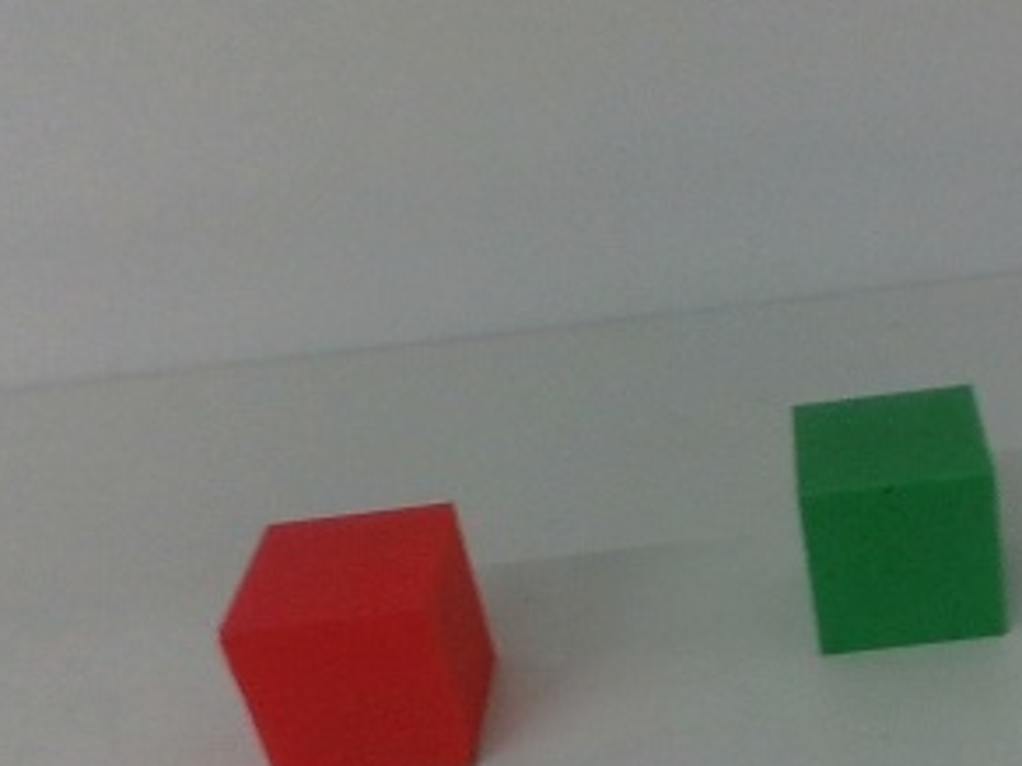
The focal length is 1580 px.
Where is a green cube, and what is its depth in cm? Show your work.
Location: (890, 452)
Opposite edges: (886, 398), (914, 641)
Span in the image = sqrt((914 - 886)^2 + (641 - 398)^2) = 245 px
Actual span: about 6.4 cm
Depth = focal length * actual span / span in the image = 1580 * 6.4 / 245 = 41.3 cm
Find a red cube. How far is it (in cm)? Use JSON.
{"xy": [355, 631], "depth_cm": 37.1}
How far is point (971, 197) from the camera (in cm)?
59.0
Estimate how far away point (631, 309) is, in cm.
61.3
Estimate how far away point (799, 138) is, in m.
0.576
